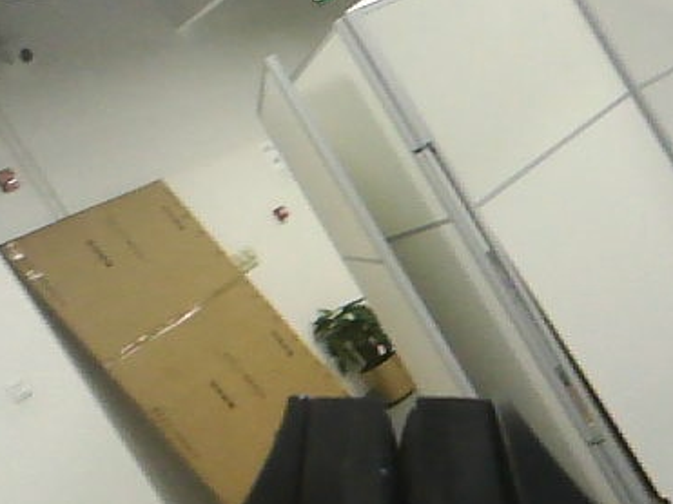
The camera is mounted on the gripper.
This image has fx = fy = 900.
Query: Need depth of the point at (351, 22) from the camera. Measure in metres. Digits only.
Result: 2.174
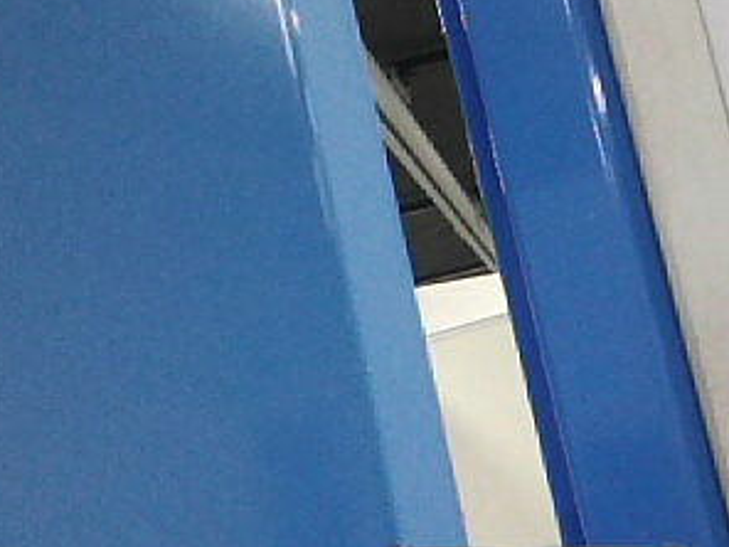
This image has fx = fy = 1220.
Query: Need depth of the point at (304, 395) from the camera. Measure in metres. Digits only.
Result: 0.216
